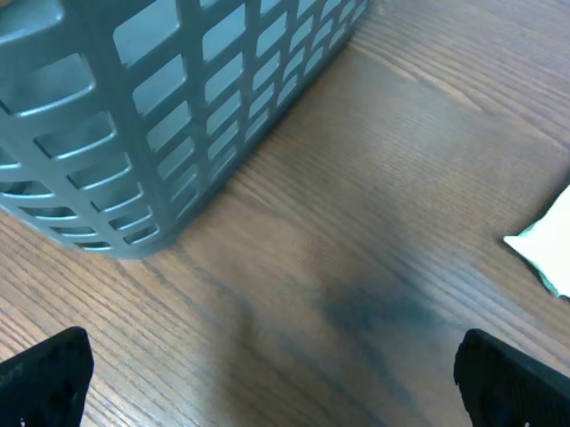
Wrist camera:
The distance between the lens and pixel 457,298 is 0.248 m.
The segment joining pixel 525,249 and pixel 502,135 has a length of 0.106 m.
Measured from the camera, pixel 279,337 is 0.228 m away.
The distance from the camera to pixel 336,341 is 0.230 m.
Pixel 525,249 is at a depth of 0.259 m.
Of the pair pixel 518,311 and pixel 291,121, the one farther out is pixel 291,121.
